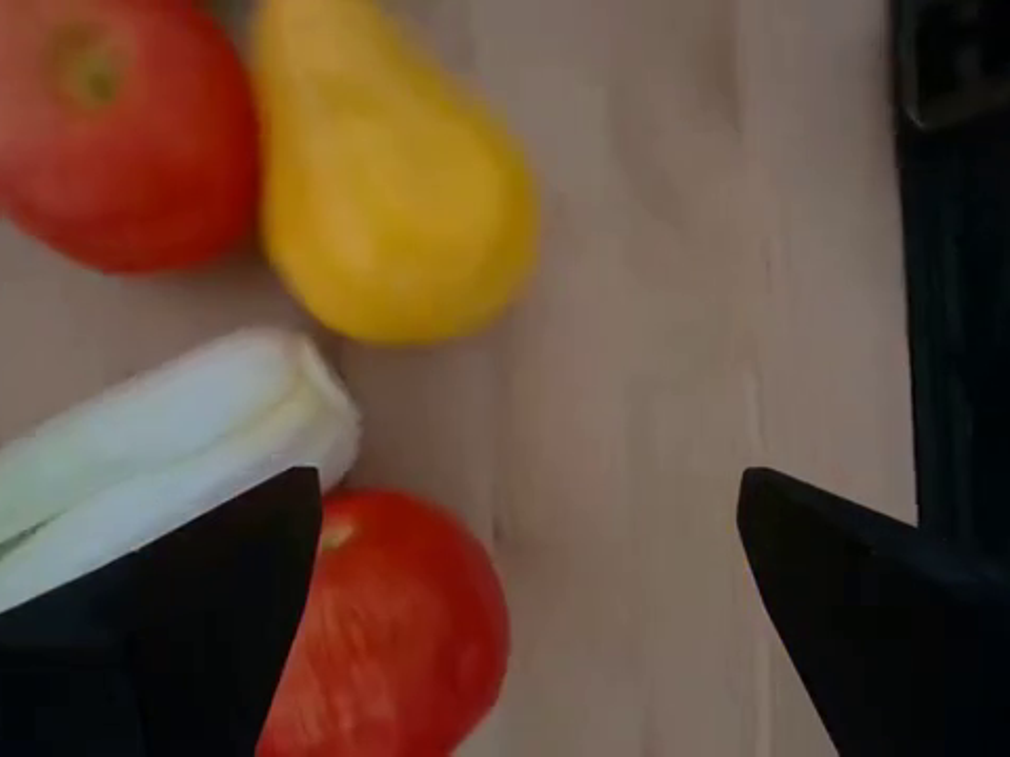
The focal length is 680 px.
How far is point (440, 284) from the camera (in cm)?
17.2
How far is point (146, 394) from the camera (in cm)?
17.4
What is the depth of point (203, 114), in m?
0.162
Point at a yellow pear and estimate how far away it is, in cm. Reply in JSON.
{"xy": [400, 209], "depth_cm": 15.9}
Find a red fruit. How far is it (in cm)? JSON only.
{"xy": [97, 85], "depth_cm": 15.5}
